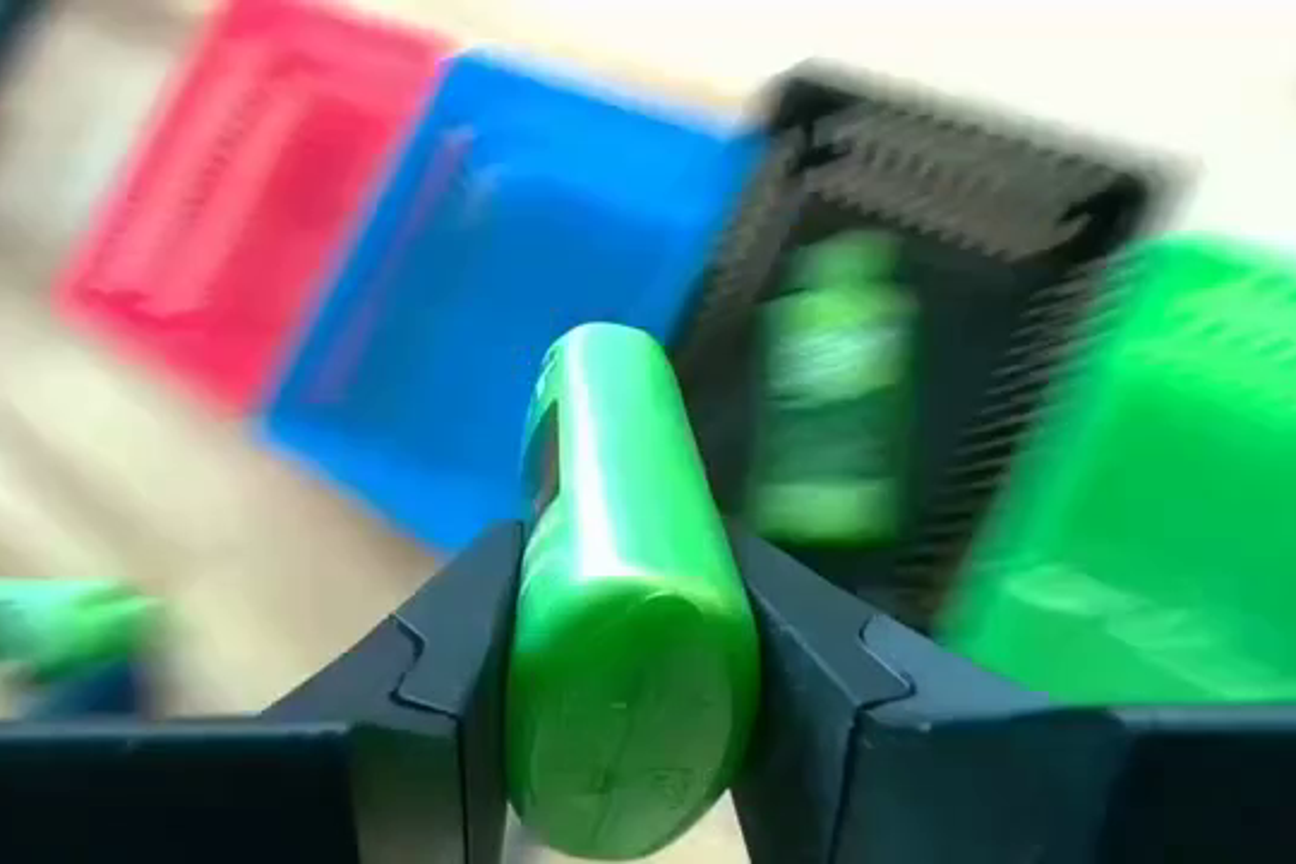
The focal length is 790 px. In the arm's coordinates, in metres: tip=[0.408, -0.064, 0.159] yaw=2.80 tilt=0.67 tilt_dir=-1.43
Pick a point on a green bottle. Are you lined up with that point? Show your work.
Green bottle: at (610, 603)
Where the gripper would land, going straight down: (623, 565)
Error right in the image ≈ 0.008 m
Error up in the image ≈ -0.006 m
Image right, in the arm's axes = (cos(yaw), sin(yaw)) = (cos(2.80), sin(2.80)) = (-0.942, 0.335)
Image up, in the arm's axes = (-sin(yaw), cos(yaw)) = (-0.335, -0.942)
Move = error right · image right + error up · image up = 0.008 · (-0.942, 0.335) + (-0.006) · (-0.335, -0.942) = (-0.006, 0.008) m
New position = tip + move = (0.408, -0.064) + (-0.006, 0.008) = (0.402, -0.056) m
Length of the move = √((-0.006)² + 0.008²) = 0.010 m
Lined up (within 0.02 m)? 0.010 < 0.02, so yes
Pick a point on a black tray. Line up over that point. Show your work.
Black tray: at (910, 193)
Where the gripper would land, going straight down: (623, 565)
Error right in the image ≈ 0.059 m
Error up in the image ≈ 0.125 m
Image right, in the arm's axes = (cos(yaw), sin(yaw)) = (cos(2.80), sin(2.80)) = (-0.942, 0.335)
Image up, in the arm's axes = (-sin(yaw), cos(yaw)) = (-0.335, -0.942)
Move = error right · image right + error up · image up = 0.059 · (-0.942, 0.335) + 0.125 · (-0.335, -0.942) = (-0.097, -0.098) m
New position = tip + move = (0.408, -0.064) + (-0.097, -0.098) = (0.311, -0.162) m
Length of the move = √((-0.097)² + (-0.098)²) = 0.138 m
Lined up before moving (within 0.02 m)? 0.138 ≥ 0.02, so no
